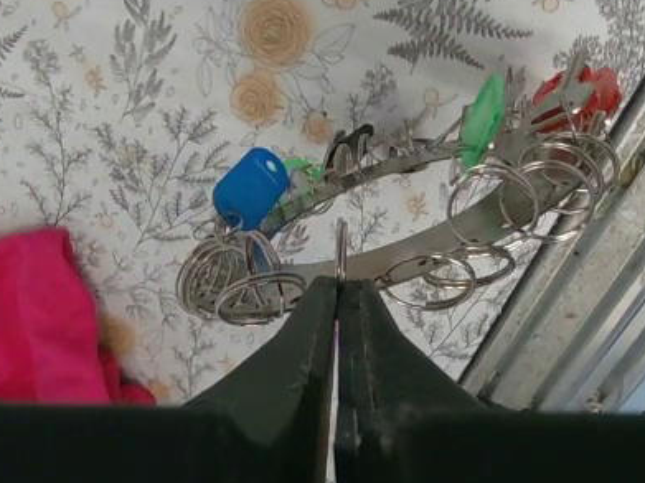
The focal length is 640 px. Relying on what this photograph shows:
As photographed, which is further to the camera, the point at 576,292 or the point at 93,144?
the point at 93,144

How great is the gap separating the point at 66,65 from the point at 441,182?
23.0cm

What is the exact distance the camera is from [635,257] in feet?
1.134

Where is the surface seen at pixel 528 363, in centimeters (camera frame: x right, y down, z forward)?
(12.8, 7.6, 39.7)

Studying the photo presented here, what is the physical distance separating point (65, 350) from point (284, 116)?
22.5 cm

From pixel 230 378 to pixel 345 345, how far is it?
0.022m

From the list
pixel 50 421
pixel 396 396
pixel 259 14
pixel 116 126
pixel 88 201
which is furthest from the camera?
pixel 88 201

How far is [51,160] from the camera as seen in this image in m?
0.415

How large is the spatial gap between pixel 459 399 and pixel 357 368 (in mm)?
18

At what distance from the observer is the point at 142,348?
0.476 m

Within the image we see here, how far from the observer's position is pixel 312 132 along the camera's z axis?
0.359 m

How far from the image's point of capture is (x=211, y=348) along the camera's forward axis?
458 millimetres

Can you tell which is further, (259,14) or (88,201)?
(88,201)

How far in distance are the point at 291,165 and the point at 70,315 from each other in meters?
0.193

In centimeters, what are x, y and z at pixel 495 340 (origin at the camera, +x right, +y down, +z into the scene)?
(10.7, 6.1, 39.5)

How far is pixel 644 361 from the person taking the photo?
0.375 metres

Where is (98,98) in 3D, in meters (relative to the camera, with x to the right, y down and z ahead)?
(-0.134, -0.086, 0.384)

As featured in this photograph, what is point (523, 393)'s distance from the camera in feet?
1.341

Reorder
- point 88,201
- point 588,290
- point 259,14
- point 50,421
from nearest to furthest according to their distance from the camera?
point 50,421 → point 259,14 → point 588,290 → point 88,201

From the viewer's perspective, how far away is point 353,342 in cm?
10.1

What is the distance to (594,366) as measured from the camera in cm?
38.5

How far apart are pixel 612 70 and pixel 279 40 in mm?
170

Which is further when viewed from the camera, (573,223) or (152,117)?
(152,117)
